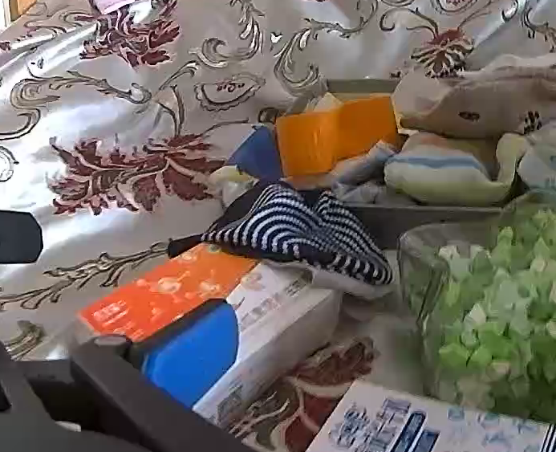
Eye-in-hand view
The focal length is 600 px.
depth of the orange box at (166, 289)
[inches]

~12.1 inches

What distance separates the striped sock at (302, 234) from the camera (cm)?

~34.8 centimetres

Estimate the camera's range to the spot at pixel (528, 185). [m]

~0.359 metres

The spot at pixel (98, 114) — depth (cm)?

~55.6 centimetres

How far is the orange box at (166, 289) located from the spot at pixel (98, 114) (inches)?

~12.1 inches

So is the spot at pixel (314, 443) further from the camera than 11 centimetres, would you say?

yes

